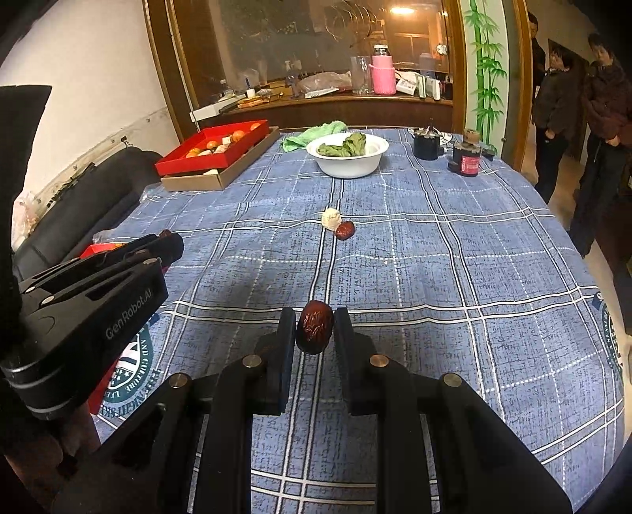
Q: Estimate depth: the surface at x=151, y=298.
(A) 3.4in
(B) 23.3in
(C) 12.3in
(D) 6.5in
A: A
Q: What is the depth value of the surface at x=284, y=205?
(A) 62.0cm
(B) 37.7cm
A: B
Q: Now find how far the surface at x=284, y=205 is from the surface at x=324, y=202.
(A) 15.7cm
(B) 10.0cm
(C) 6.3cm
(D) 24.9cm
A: C
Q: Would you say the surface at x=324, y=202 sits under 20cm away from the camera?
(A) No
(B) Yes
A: A
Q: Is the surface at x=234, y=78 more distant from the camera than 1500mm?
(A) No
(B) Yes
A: A
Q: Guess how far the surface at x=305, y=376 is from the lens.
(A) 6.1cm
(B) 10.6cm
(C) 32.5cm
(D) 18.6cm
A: D
